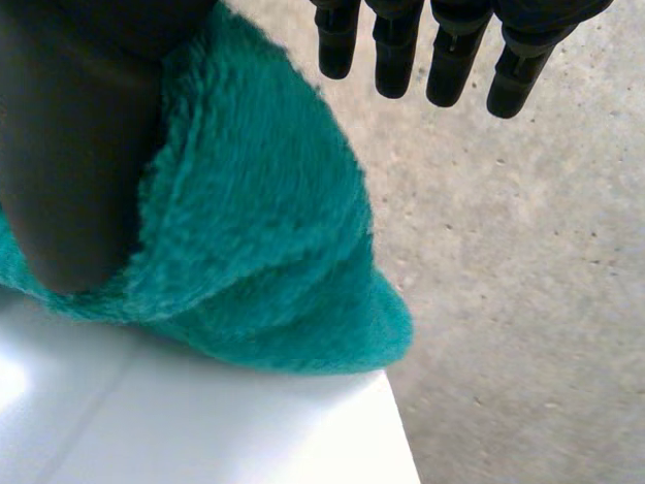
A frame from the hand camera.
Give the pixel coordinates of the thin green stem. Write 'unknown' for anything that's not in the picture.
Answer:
unknown
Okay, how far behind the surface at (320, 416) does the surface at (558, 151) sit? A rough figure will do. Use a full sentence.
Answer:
How much farther the surface at (558, 151) is than the surface at (320, 416) from the camera: 31 cm.
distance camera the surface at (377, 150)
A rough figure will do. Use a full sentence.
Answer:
The surface at (377, 150) sits 48 cm from the camera.
